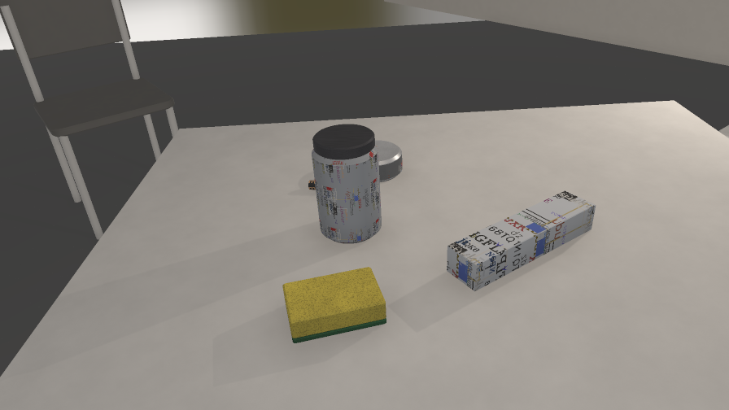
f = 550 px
The direct distance between the sponge at [333, 304] and the spot at [59, 36] works out to 2087 millimetres.
The vector from the jar at [347, 182] to the box at [518, 239] has a length of 204 millimetres.
From the viewpoint of this photo, the spot at [568, 186] is 775 millimetres away.
Of the jar at [347, 182] and the sponge at [333, 304], the more remote from the camera is the jar.
The range from the camera to the spot at [335, 249] is 676 millimetres.
The spot at [88, 212] sits deeper in the scene than the spot at [539, 248], by 1422 millimetres.
The distance from the camera to the box at [518, 239] is 608 millimetres.
